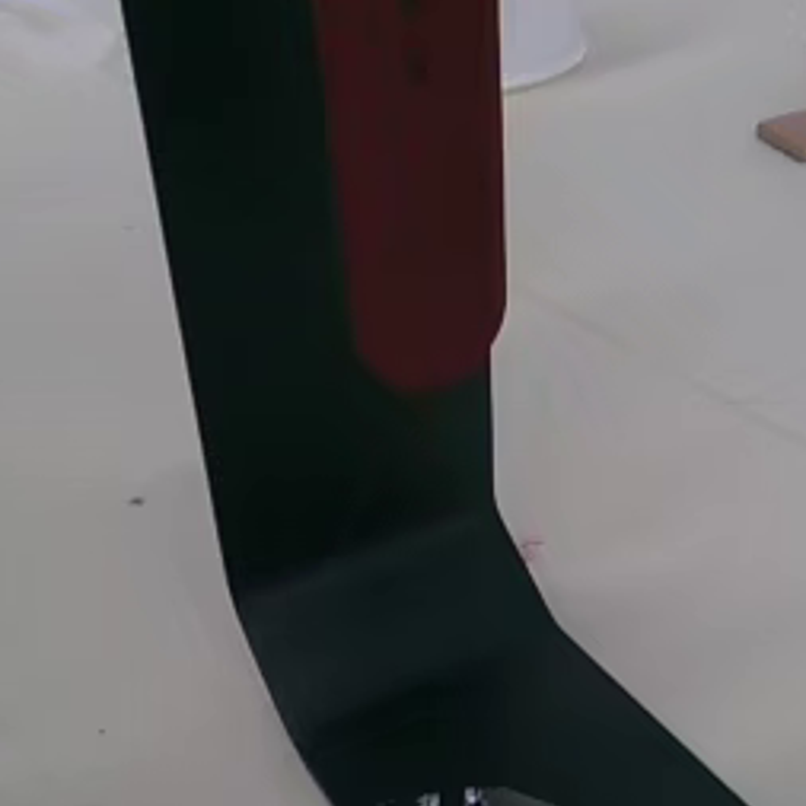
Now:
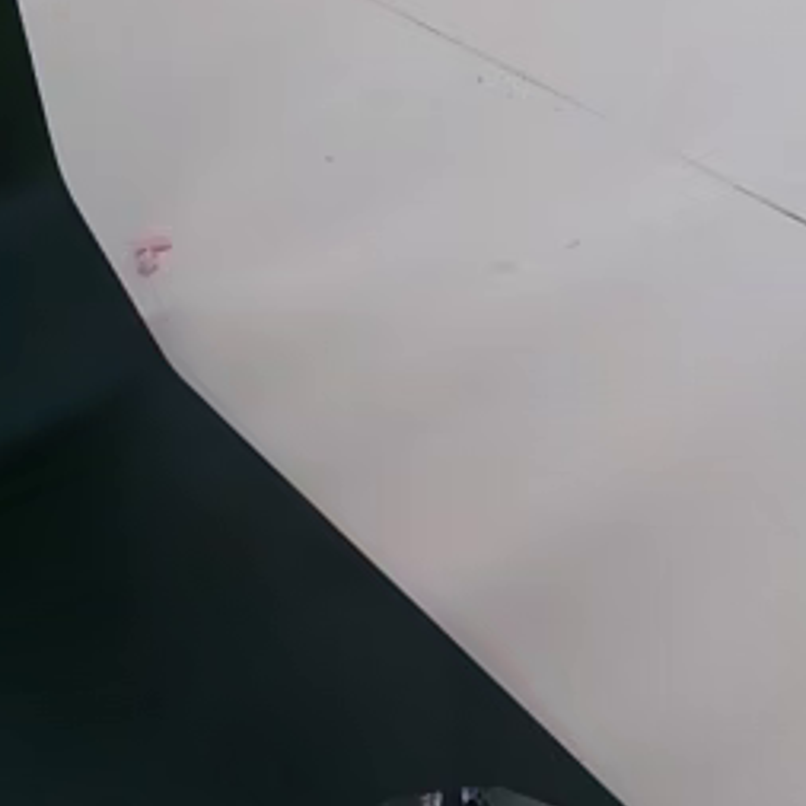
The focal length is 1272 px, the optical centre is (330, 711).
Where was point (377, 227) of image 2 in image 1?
[681, 537]
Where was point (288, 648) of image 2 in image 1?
[636, 801]
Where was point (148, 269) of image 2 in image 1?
[527, 558]
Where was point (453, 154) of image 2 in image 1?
[732, 487]
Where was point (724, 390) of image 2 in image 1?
out of view
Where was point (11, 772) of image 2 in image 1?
out of view
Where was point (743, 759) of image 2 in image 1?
out of view
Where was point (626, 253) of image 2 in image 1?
out of view
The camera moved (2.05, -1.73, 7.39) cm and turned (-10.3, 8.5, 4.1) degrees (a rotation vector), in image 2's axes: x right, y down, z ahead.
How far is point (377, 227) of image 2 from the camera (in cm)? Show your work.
Match in image 1: (681, 537)
Lens distortion: small
Without the rotation = (681, 537) rotated by (10.3, -8.5, -4.1) degrees = (473, 285)
Parallax in x = 473 - 377 = 96 px
Pixels from centre = 473 - 330 = 143 px
Depth = (focal length × move right - pixels from centre × move ahead) / parallax = (1272 × 2.05 - 143 × 7.39) / 96 = (2607.6 - 1056.77) / 96 = 1550.83 / 96 = 16.2 cm
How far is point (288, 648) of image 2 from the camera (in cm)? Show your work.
Match in image 1: (636, 801)
Lens distortion: small
Without the rotation = (636, 801) rotated by (10.3, -8.5, -4.1) degrees = (440, 557)
Parallax in x = 440 - 288 = 152 px
Pixels from centre = 440 - 330 = 110 px
Depth = (focal length × move right - pixels from centre × move ahead) / parallax = (1272 × 2.05 - 110 × 7.39) / 152 = (2607.6 - 812.9) / 152 = 1794.7 / 152 = 11.8 cm
